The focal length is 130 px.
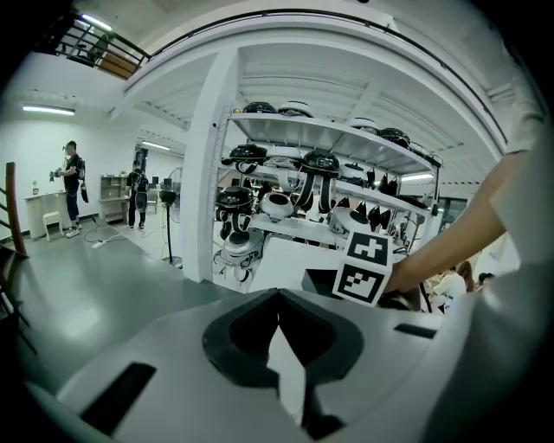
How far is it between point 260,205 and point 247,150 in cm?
50.2

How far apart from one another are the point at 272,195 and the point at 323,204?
0.500m

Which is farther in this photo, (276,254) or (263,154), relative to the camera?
(263,154)

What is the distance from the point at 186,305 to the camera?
874 mm

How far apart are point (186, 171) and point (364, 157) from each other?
1.719 m

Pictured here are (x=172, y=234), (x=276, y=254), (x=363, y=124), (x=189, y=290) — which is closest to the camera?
(x=276, y=254)

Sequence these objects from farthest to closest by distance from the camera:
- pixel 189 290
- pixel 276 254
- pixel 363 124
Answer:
pixel 189 290 > pixel 363 124 > pixel 276 254

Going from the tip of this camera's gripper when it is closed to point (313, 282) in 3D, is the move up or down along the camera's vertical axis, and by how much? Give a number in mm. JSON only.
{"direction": "down", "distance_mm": 122}

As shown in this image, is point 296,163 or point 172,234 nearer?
point 296,163

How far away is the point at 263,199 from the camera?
3.861ft

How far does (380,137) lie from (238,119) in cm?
118.5

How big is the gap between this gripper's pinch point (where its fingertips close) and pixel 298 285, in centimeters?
29.0

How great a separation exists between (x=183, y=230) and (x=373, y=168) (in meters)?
2.132

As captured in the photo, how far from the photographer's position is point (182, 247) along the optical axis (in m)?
1.088

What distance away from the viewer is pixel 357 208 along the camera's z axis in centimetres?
142.0

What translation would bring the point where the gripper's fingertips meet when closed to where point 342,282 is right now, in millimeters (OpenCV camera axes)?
(87, 33, 58)

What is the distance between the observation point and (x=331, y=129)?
0.796 meters

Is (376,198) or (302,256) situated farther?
(376,198)

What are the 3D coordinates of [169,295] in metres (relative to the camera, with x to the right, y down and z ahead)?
(-0.976, 0.662, 0.906)

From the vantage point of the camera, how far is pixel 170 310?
2.552ft

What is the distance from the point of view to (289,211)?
1103 mm

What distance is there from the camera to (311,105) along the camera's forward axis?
168.2 cm

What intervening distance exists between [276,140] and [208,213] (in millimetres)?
1056

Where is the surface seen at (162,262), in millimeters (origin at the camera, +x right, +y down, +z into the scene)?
(-1397, 486, 1272)

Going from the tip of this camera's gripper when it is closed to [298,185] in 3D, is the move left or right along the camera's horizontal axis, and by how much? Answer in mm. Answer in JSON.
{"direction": "right", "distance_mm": 141}

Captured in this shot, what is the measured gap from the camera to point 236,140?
336.1cm

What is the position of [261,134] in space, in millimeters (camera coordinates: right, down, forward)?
(-148, -914, 1195)
